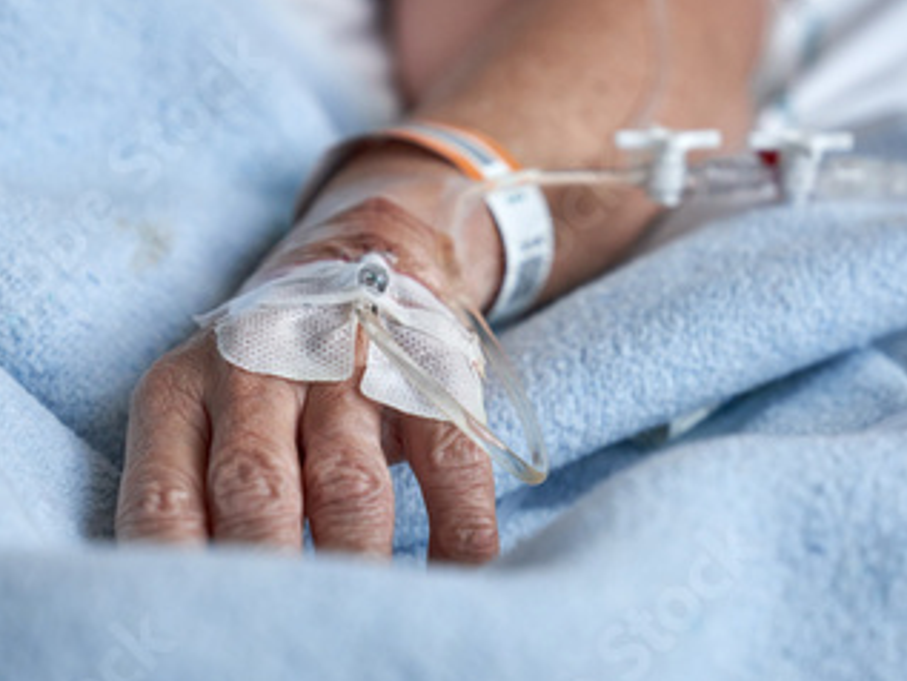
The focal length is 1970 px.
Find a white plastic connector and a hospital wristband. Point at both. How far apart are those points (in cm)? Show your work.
White plastic connector: at (799, 155), depth ≈ 60.2 cm
Hospital wristband: at (505, 204), depth ≈ 58.6 cm
Difference across the image ≈ 9.2 cm
Depth difference = 60.2 - 58.6 = 1.6 cm
Straight-line distance = sqrt(difference across the image^2 + depth difference^2) = sqrt(9.2^2 + 1.6^2) = 9.3 cm
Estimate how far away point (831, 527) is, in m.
0.441
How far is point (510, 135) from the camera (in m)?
0.621
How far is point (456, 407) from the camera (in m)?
0.486
